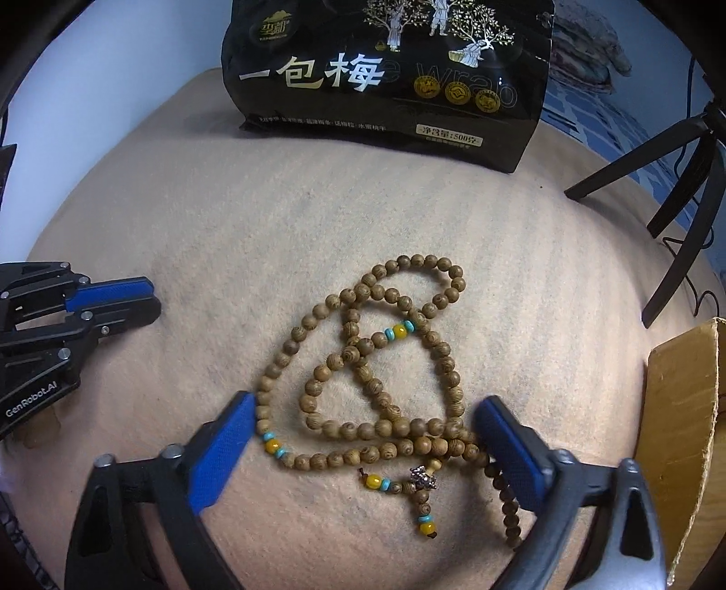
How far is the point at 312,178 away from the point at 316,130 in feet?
0.201

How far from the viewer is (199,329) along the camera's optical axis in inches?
4.72

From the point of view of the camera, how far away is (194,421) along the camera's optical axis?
10.2 centimetres

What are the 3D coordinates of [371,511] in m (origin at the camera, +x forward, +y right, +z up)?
(0.088, 0.003, -0.076)

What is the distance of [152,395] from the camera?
4.14 inches

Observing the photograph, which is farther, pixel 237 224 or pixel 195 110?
pixel 195 110

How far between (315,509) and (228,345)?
8.1 centimetres

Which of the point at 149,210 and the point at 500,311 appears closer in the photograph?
the point at 500,311

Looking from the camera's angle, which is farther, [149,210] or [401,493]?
[149,210]

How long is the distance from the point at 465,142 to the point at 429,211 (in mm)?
70

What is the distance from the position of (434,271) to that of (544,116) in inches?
14.82

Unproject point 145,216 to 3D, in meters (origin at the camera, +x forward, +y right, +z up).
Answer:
(0.157, -0.170, 0.077)

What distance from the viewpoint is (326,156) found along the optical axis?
17.3 cm

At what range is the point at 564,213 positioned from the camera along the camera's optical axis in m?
0.156

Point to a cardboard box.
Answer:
[685, 436]

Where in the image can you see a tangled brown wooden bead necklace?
[385,376]

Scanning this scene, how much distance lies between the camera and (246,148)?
0.183 meters

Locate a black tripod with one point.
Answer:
(690, 180)

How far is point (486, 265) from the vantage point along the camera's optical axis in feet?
0.440

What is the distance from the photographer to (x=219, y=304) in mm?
125
